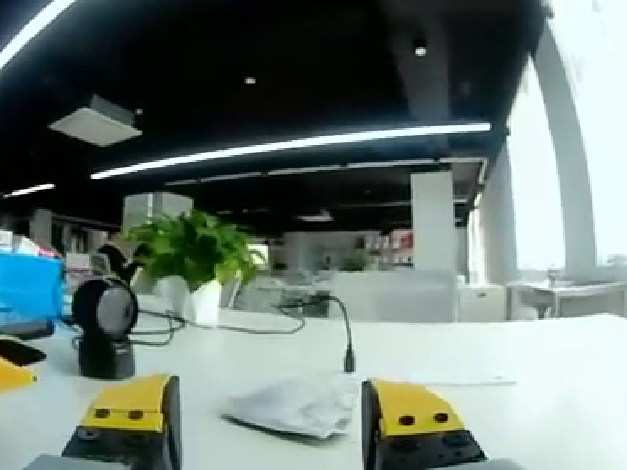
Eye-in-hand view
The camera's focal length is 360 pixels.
- the point at (407,416) range from camera: 0.09 m
- range to the point at (513,24): 2.19 m
- the point at (580,174) camera depth: 1.85 m
- deeper object, the point at (56,393) vs the point at (499,120): the point at (499,120)
